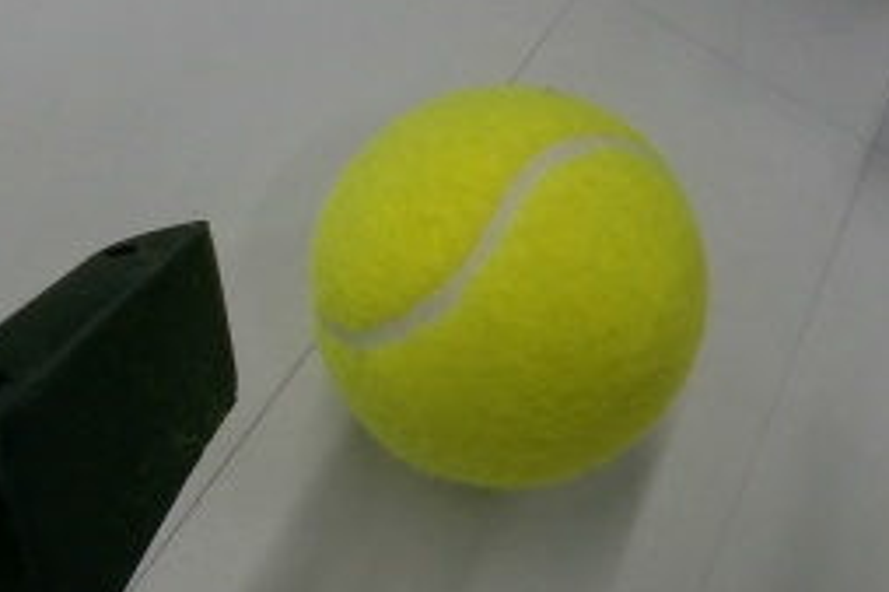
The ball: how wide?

6.0 centimetres

